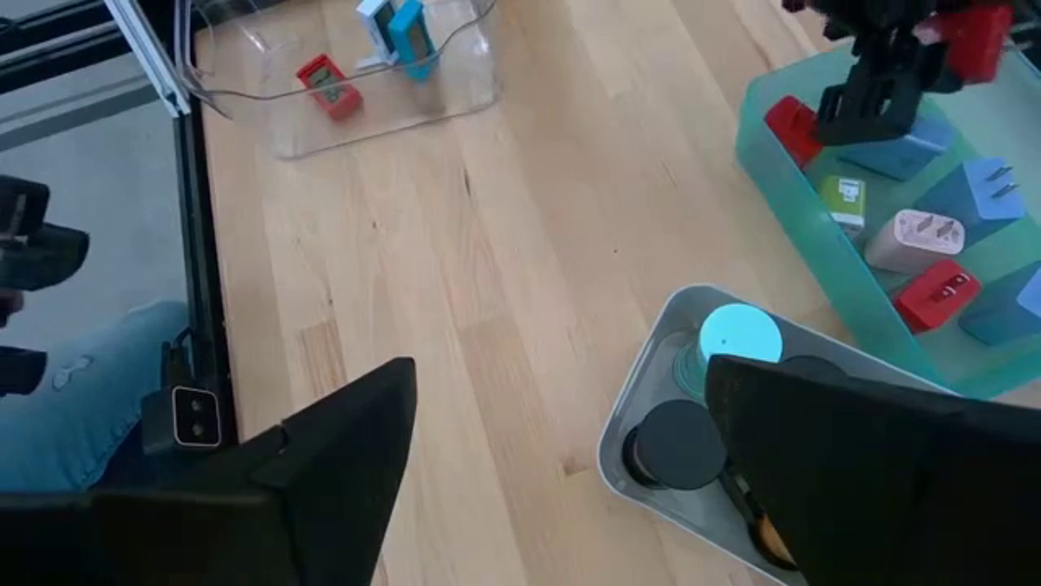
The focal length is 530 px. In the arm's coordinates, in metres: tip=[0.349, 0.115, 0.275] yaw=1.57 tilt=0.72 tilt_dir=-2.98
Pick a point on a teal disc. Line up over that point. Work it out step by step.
Teal disc: at (740, 332)
Where the gripper would land: (591, 453)
Error right in the picture ~ 0.087 m
Error up in the picture ~ 0.058 m
Picture right, in the arm's axes = (cos(yaw), sin(yaw)) = (cos(1.57), sin(1.57)) = (0.001, 1.000)
Picture up, in the arm's axes = (-sin(yaw), cos(yaw)) = (-1.000, 0.001)
Move = error right * picture right + error up * picture up = 0.087 * (0.001, 1.000) + 0.058 * (-1.000, 0.001) = (-0.058, 0.087) m
New position = tip + move = (0.349, 0.115) + (-0.058, 0.087) = (0.291, 0.202) m
Length of the move = sqrt((-0.058)**2 + 0.087**2) = 0.105 m
Lined up already (within 0.02 m)? 0.105 >= 0.02, so no
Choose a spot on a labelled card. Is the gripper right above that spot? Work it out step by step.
Labelled card: at (846, 201)
Where the gripper would land: (591, 453)
Error right in the picture ~ 0.193 m
Error up in the picture ~ 0.172 m
Picture right, in the arm's axes = (cos(yaw), sin(yaw)) = (cos(1.57), sin(1.57)) = (0.001, 1.000)
Picture up, in the arm's axes = (-sin(yaw), cos(yaw)) = (-1.000, 0.001)
Move = error right * picture right + error up * picture up = 0.193 * (0.001, 1.000) + 0.172 * (-1.000, 0.001) = (-0.172, 0.193) m
New position = tip + move = (0.349, 0.115) + (-0.172, 0.193) = (0.177, 0.308) m
Length of the move = sqrt((-0.172)**2 + 0.193**2) = 0.259 m
Lined up (within 0.02 m)? 0.259 >= 0.02, so no
